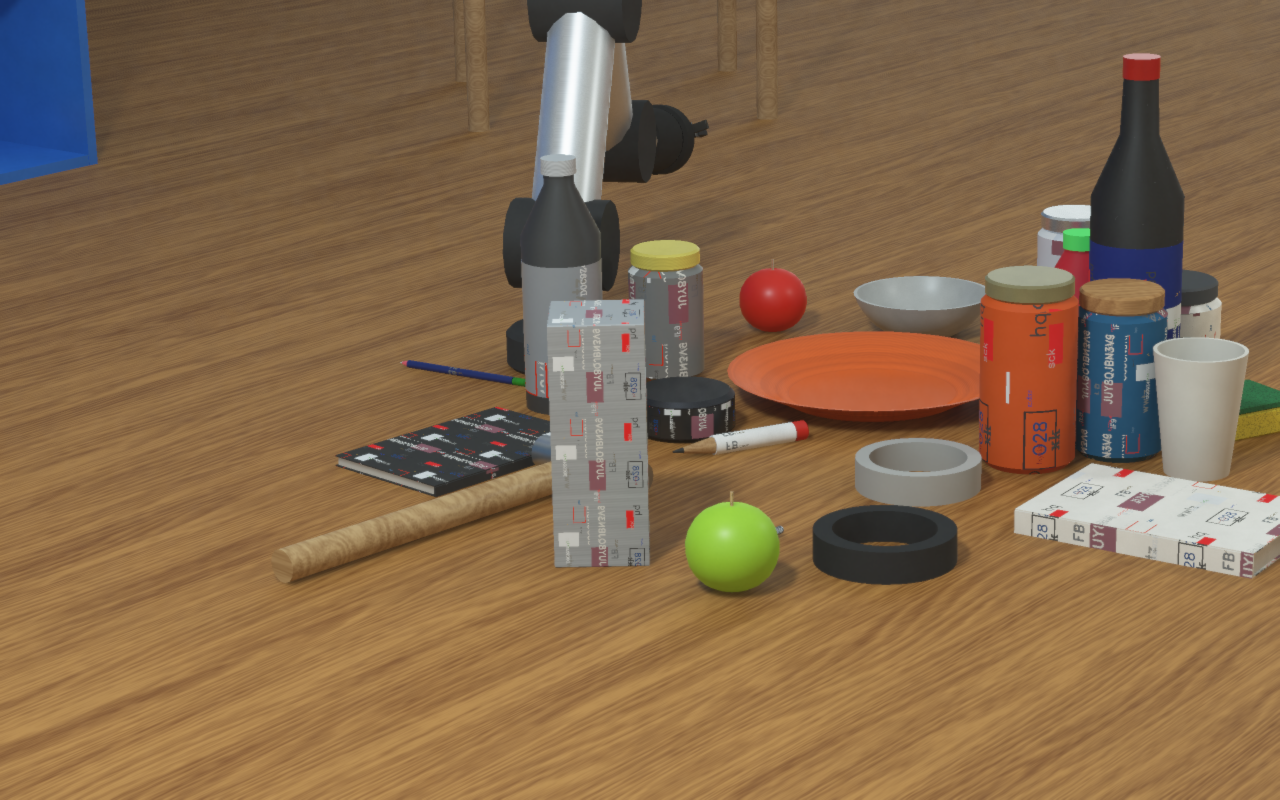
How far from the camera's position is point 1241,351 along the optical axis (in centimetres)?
211.8

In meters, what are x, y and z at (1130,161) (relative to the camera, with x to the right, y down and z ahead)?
(0.397, -0.193, 2.211)

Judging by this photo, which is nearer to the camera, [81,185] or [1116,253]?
[1116,253]

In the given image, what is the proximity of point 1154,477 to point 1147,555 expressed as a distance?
0.131 meters

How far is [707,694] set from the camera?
1732 millimetres

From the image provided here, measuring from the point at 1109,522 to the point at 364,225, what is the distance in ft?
4.191

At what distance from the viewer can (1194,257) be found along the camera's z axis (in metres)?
2.810

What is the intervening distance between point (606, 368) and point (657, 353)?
47.9cm

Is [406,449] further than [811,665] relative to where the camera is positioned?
Yes

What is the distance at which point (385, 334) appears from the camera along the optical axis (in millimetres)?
2590

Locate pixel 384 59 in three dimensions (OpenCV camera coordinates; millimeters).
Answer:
(-385, -513, 4117)

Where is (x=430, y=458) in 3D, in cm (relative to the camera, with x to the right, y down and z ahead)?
(-16.8, 4.7, 218.6)

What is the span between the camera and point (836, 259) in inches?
111.67

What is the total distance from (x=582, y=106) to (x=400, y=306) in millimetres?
355

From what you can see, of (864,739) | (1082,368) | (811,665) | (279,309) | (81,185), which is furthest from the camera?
(81,185)

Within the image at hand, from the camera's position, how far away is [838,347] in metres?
2.449

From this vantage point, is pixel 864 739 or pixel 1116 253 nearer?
pixel 864 739

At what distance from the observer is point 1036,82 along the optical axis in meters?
3.804

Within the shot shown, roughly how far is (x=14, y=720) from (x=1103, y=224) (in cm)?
98.6

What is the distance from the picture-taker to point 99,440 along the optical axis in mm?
2284

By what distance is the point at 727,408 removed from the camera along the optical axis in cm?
224.7

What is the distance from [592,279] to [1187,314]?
1.647 feet

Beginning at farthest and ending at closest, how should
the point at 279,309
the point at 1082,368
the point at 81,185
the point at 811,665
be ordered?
the point at 81,185 → the point at 279,309 → the point at 1082,368 → the point at 811,665
